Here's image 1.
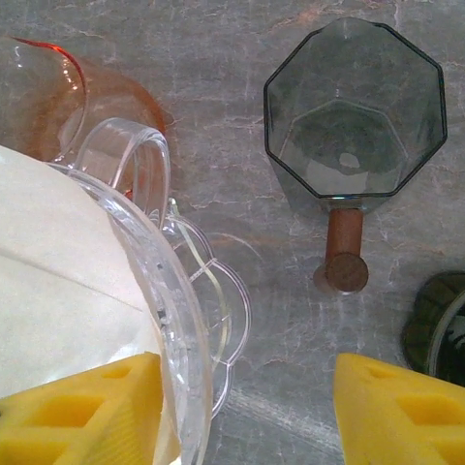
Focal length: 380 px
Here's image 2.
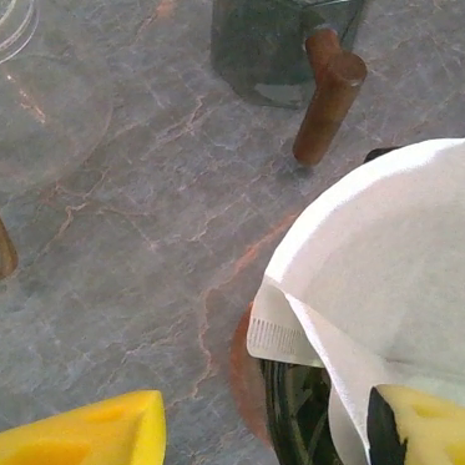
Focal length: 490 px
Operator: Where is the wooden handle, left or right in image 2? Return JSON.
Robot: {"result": "right"}
